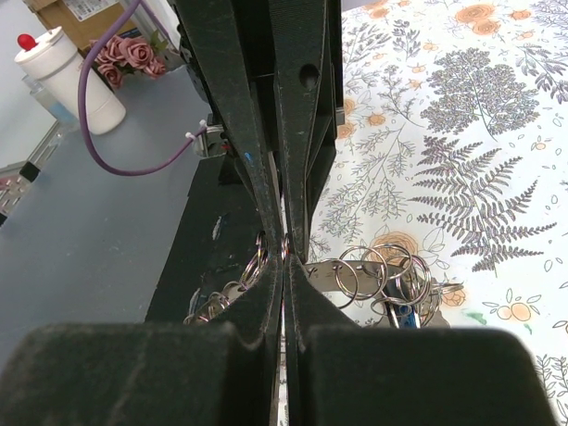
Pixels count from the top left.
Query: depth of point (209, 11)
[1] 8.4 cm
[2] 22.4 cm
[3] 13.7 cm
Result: 3
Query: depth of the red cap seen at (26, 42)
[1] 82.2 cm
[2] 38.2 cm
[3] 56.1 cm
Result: 3
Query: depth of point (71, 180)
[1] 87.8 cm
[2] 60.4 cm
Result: 2
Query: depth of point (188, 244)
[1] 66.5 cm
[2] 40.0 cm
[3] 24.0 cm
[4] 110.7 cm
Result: 2
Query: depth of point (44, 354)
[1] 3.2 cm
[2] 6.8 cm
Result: 1
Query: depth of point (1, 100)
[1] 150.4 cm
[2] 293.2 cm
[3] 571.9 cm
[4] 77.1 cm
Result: 1
